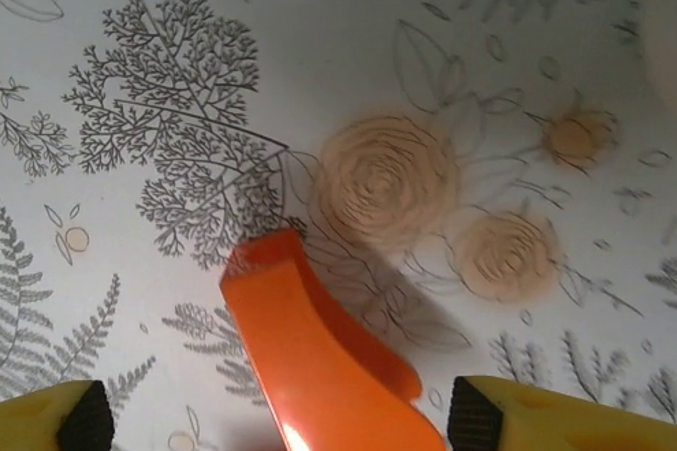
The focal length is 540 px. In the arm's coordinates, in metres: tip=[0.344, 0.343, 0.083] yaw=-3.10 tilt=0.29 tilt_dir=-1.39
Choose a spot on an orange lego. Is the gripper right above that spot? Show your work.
Orange lego: pixel (339, 391)
Spot straight below the gripper: (284, 328)
Gap right in the picture ≈ 0.013 m
Gap up in the picture ≈ -0.017 m
Picture right, in the arm's axes = (cos(yaw), sin(yaw)) = (cos(-3.10), sin(-3.10)) = (-0.999, -0.042)
Picture up, in the arm's axes = (-sin(yaw), cos(yaw)) = (0.042, -0.999)
Move = gap right × picture right + gap up × picture up = 0.013 × (-0.999, -0.042) + (-0.017) × (0.042, -0.999) = (-0.014, 0.016) m
Goal = tip + move = (0.344, 0.343) + (-0.014, 0.016) = (0.330, 0.359) m
Distance to move = √((-0.014)² + 0.016²) = 0.021 m
Lined up (within 0.02 m)? 0.021 ≥ 0.02, so no
